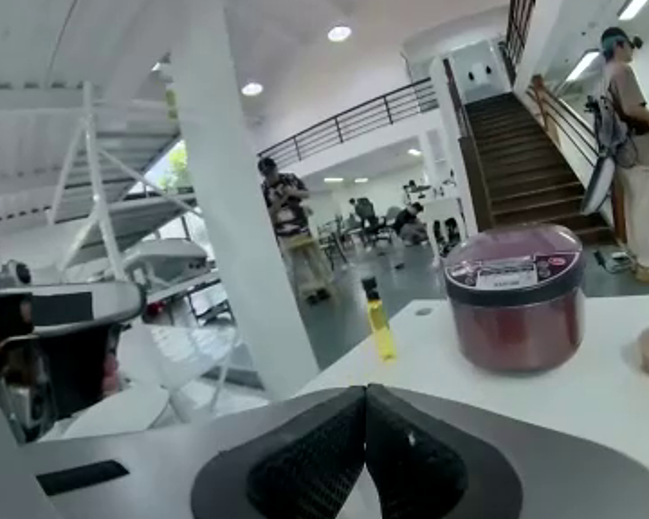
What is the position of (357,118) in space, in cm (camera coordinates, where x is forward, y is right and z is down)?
(661.8, 80.2, -372.9)

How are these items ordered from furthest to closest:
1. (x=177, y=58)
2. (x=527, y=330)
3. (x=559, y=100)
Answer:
(x=559, y=100)
(x=177, y=58)
(x=527, y=330)

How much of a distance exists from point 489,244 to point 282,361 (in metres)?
1.22

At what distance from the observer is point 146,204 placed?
119.4 centimetres

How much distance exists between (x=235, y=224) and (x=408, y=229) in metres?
3.93

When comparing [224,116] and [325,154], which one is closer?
[224,116]

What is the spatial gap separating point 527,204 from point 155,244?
346.5 centimetres

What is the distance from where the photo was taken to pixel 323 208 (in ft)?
25.32

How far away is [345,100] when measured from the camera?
6726mm

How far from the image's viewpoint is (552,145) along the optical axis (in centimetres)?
289.2

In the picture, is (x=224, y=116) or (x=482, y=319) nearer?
(x=482, y=319)

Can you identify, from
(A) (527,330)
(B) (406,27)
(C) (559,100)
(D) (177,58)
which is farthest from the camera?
(B) (406,27)

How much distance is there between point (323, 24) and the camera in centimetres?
577.7

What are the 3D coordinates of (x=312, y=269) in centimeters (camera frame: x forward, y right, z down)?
(283.1, -12.2, 10.3)

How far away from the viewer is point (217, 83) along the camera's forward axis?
120.7 centimetres

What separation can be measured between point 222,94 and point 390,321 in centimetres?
131.7

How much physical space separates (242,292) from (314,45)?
8.13 metres

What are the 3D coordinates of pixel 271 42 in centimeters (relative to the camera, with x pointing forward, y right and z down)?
(609.9, -158.1, -570.6)

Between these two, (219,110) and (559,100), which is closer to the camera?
(219,110)

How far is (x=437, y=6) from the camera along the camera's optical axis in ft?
15.90

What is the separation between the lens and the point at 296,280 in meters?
2.93

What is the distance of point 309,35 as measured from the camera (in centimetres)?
621.4

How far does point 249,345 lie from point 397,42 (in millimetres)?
7769
